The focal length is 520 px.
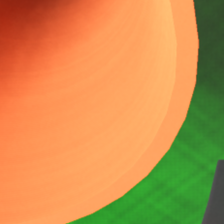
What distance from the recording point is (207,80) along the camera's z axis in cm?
17.0

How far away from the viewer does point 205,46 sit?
0.162m

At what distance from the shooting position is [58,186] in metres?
0.099

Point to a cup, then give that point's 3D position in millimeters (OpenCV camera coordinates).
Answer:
[22,38], at (-22, -19, 134)

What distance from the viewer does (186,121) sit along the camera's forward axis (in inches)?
7.16

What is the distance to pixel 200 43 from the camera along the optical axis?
0.530ft
